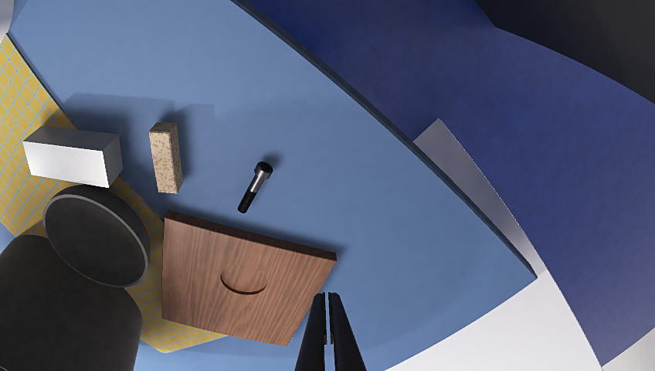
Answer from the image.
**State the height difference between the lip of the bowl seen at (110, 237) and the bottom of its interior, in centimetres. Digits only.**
3.3

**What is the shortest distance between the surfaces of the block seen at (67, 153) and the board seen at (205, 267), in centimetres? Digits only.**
5.0

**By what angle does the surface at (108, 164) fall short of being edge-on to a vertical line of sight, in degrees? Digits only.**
2

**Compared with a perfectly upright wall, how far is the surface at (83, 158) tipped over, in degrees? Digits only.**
90

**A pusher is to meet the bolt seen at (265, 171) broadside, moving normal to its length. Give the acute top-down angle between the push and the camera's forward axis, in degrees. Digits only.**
59

